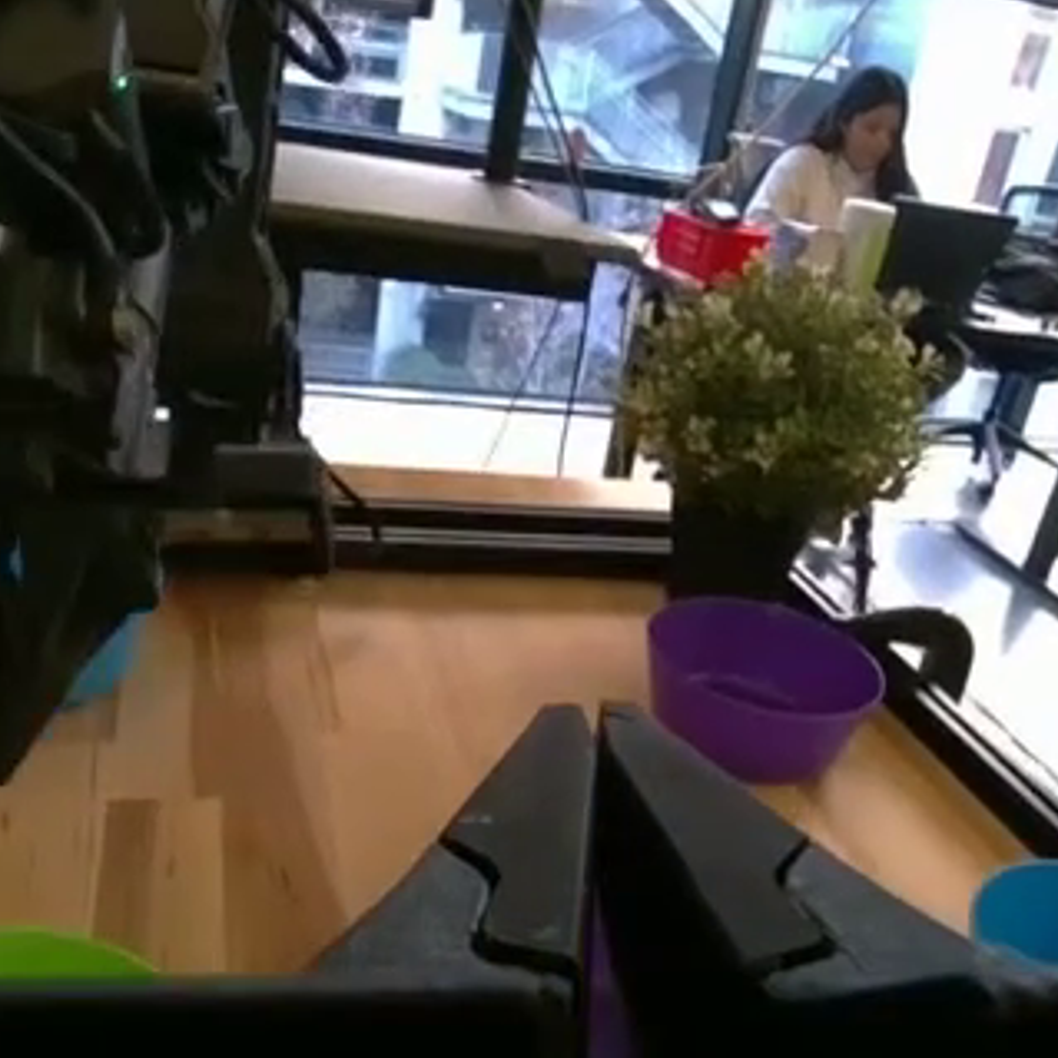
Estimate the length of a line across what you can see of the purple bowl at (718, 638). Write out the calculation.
Physical size ~ 11.0 cm
Edges: (652, 636), (850, 735)
Size in pixels = sqrt((850 - 652)**2 + (735 - 636)**2) = 221 px
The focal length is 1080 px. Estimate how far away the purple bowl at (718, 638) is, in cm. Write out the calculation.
Distance = focal length * physical size / size in pixels = 1080 * 11.0 / 221 = 53.8 cm
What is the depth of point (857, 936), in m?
0.06
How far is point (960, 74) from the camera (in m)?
3.60
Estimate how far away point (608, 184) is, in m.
3.50
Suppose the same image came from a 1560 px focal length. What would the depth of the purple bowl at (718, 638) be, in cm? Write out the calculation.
Distance = focal length * physical size / size in pixels = 1560 * 11.0 / 221 = 77.6 cm
